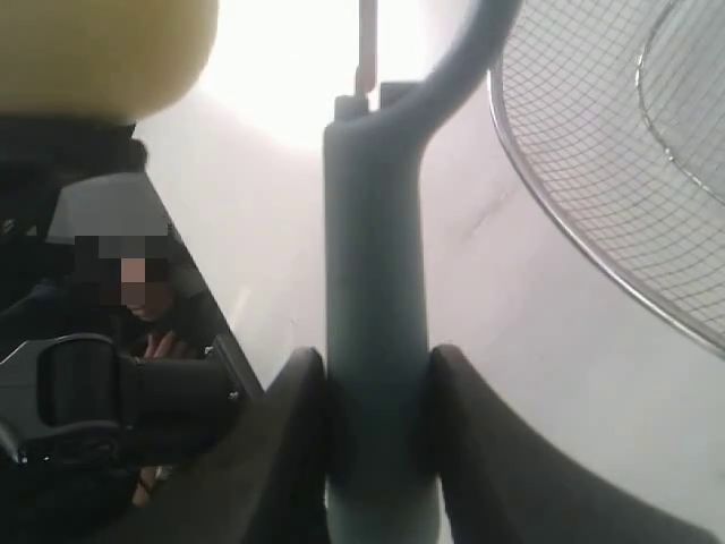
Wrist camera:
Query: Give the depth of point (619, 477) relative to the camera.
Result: 260 mm
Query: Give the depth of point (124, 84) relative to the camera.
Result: 103 mm
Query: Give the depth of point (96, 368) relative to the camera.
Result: 466 mm
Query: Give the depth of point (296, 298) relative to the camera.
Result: 497 mm
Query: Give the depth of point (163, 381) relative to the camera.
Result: 489 mm
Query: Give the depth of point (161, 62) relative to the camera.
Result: 105 mm
